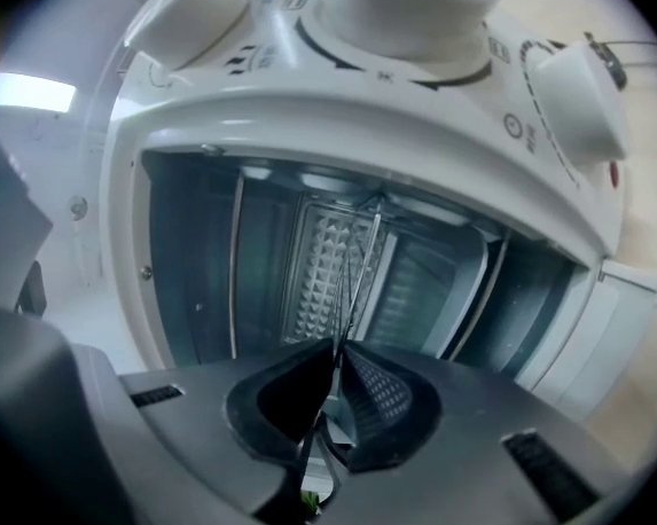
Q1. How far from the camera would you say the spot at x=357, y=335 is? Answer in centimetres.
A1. It's roughly 31.4 cm from the lens.

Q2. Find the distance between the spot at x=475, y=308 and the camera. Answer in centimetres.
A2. 10.1 cm or so.

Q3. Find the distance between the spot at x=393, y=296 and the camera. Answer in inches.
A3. Approximately 11.1 in.

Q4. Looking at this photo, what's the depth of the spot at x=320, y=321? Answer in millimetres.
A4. 347 mm, roughly.

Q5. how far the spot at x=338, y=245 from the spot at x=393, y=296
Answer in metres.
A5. About 0.130 m.

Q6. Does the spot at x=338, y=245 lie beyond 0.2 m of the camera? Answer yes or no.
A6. yes

